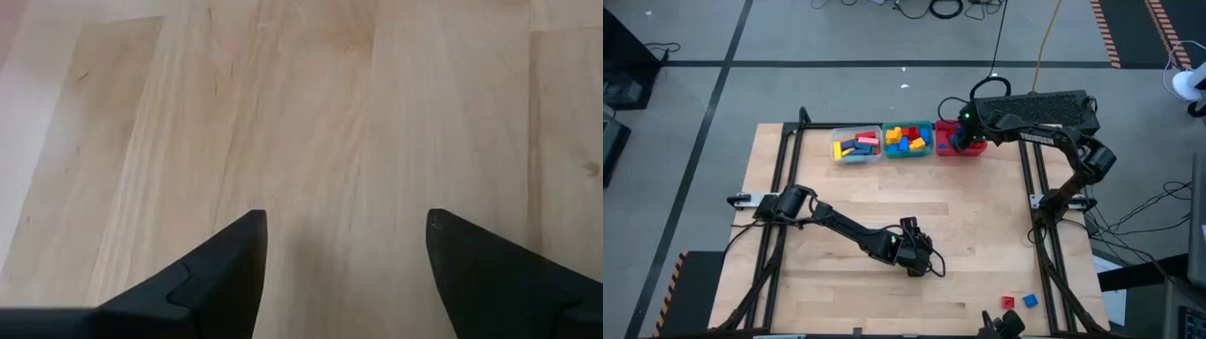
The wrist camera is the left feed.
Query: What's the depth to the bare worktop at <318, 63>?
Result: It's roughly 0.134 m from the lens.
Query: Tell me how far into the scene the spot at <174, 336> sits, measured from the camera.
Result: Looks like 0.053 m.
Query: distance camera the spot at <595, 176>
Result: About 0.098 m from the camera.
